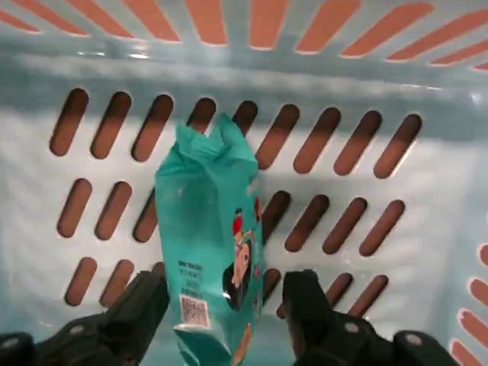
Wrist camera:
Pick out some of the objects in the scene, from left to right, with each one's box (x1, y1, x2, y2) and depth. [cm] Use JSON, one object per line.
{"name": "light blue plastic basket", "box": [0, 0, 488, 364], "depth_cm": 16.1}
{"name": "teal plastic package", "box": [155, 115, 264, 366], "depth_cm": 11.6}

